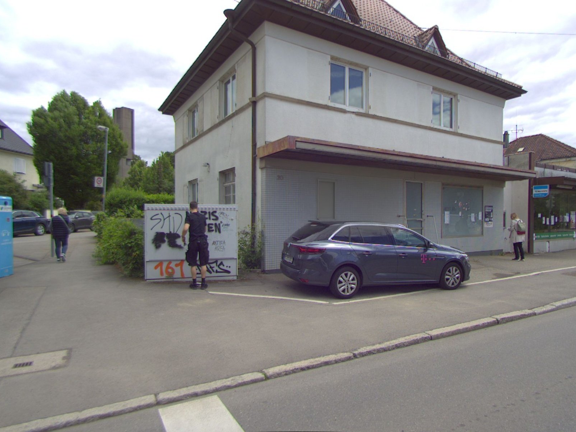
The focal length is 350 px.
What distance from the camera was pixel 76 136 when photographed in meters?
30.8

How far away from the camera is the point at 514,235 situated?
42.4 ft

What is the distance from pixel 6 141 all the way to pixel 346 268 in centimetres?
4093

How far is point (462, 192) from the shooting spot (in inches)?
521

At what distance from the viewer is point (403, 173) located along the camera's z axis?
11500 mm

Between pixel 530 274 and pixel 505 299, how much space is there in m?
3.55

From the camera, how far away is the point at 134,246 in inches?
332

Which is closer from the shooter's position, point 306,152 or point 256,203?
point 306,152

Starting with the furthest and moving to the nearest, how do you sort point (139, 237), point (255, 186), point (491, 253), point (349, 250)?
point (491, 253), point (255, 186), point (139, 237), point (349, 250)

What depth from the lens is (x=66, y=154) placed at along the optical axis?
1181 inches

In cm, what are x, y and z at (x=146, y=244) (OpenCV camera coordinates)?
(-304, 58, 776)

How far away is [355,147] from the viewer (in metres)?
8.84

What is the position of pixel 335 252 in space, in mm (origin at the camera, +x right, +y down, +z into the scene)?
(917, 688, 6835)

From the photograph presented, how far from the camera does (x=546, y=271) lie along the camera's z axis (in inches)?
395

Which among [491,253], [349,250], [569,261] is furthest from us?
[491,253]

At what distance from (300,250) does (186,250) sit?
2291 millimetres

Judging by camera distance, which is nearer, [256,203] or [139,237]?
[139,237]

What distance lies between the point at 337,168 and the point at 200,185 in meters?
5.73

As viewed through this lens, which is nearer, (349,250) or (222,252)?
(349,250)

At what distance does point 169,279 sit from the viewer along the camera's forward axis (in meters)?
7.94

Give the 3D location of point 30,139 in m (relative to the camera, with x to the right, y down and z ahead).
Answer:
(-21.46, -6.15, 30.53)

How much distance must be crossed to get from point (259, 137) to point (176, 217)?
114 inches

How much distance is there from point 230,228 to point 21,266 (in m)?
6.67
